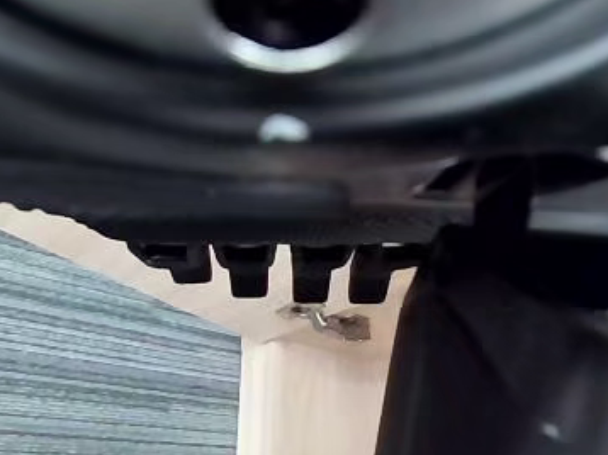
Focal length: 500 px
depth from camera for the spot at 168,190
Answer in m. 0.063 metres
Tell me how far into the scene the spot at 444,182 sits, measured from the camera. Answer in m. 0.062 metres
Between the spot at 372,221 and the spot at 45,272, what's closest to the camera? The spot at 372,221
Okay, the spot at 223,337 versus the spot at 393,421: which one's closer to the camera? The spot at 393,421
